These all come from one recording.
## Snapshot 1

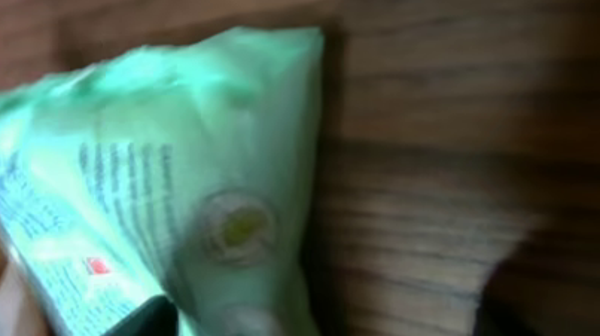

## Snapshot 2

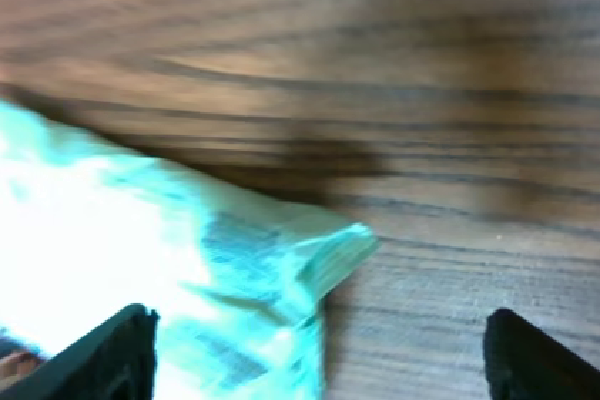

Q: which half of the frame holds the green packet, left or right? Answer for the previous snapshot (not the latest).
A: left
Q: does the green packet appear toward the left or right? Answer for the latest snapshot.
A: left
